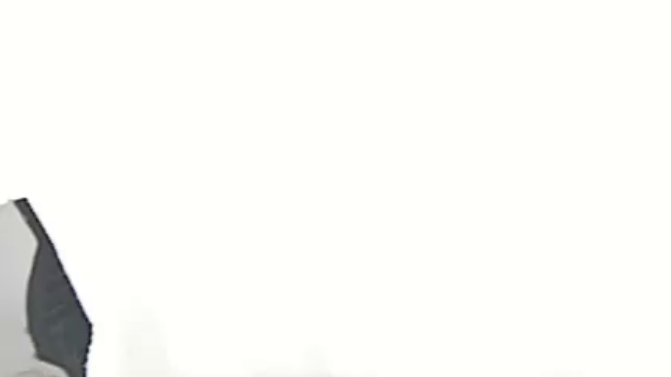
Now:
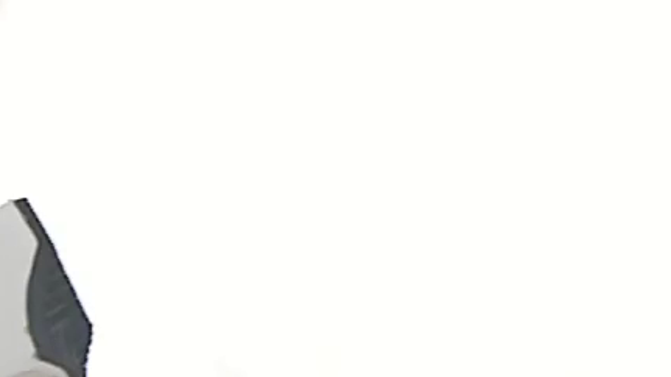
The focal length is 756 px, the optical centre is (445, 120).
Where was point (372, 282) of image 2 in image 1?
out of view
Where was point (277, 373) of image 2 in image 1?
out of view
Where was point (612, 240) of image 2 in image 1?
[253, 3]
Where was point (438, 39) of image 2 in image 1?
out of view
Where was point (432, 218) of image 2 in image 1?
[35, 28]
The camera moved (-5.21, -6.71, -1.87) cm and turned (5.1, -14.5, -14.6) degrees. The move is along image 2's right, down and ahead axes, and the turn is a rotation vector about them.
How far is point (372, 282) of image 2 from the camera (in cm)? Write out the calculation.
Same point in image 1: out of view, so can't triangulate
Depth by eye: about 26.2 cm
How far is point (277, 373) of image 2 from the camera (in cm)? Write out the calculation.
Same point in image 1: out of view, so can't triangulate
Depth by eye: about 24.2 cm
